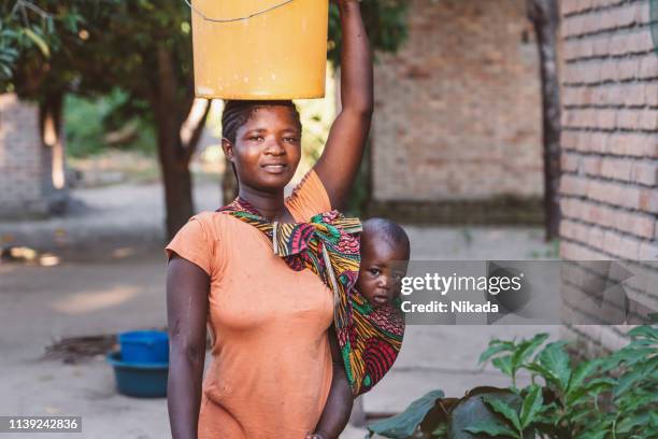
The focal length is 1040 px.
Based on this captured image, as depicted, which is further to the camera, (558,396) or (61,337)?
(61,337)

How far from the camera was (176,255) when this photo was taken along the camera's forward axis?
2.19 m

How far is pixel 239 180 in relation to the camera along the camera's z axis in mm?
2367

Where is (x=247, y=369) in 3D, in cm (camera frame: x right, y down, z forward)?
(-17, 32, 224)

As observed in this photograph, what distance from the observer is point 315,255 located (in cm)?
229

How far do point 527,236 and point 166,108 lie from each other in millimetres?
4945

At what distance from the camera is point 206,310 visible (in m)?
2.22

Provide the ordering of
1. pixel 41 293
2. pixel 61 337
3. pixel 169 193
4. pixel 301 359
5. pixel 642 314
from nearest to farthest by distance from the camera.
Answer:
pixel 301 359 → pixel 642 314 → pixel 61 337 → pixel 41 293 → pixel 169 193

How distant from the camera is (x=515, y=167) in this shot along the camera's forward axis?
14203 mm

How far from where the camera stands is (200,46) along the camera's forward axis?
2480mm

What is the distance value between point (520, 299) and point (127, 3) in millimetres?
5217

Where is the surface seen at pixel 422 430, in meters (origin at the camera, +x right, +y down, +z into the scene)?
(0.34, 0.77, 3.80)

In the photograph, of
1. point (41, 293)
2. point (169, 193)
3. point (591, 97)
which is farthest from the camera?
point (169, 193)

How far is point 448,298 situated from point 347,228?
0.88 m

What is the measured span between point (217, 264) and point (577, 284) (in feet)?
11.4

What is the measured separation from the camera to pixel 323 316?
226 centimetres

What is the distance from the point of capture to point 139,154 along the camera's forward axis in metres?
26.5

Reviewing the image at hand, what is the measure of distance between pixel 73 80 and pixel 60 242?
217cm

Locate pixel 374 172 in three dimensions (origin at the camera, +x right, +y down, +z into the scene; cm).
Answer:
(62, -64, 1420)

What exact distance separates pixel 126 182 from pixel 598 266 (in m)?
18.9

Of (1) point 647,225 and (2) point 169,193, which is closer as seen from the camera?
(1) point 647,225

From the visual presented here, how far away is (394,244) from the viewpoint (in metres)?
2.45

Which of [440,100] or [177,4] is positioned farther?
[440,100]
